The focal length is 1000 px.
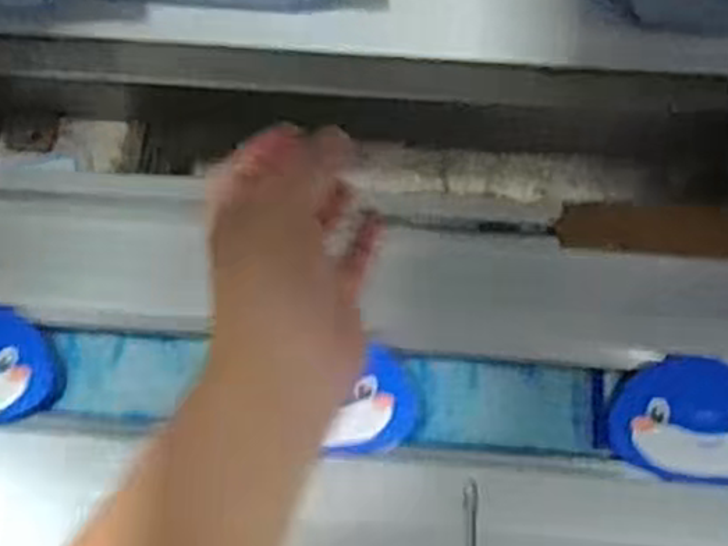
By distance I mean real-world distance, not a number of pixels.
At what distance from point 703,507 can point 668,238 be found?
0.16m

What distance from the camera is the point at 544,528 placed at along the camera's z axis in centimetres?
51.0

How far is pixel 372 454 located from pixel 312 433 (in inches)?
6.21

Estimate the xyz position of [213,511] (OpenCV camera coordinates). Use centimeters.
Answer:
(-5.3, 8.5, 35.4)

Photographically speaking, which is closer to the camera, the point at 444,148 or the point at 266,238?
the point at 266,238

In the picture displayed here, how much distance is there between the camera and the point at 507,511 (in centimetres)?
51.3

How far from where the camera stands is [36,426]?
1.767 ft

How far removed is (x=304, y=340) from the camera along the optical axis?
0.37 meters

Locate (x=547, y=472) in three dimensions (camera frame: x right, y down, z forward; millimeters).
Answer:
(95, 104, 523)

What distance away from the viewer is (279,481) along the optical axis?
1.203 ft

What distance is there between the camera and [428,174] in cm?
79.6

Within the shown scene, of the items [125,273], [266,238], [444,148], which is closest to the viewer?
[266,238]

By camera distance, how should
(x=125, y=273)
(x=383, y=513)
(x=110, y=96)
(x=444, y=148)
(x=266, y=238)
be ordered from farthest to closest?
(x=444, y=148)
(x=110, y=96)
(x=125, y=273)
(x=383, y=513)
(x=266, y=238)

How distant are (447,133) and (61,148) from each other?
30.4cm

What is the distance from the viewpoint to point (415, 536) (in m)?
0.51

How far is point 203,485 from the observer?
1.161 feet

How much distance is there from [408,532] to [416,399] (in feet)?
0.24

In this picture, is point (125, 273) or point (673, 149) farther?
point (673, 149)

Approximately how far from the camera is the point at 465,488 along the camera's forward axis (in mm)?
519

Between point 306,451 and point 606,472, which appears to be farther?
point 606,472

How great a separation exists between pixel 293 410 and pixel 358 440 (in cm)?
16.3

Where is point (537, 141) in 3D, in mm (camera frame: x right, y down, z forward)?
(138, -104, 807)

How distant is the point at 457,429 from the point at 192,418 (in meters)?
0.21
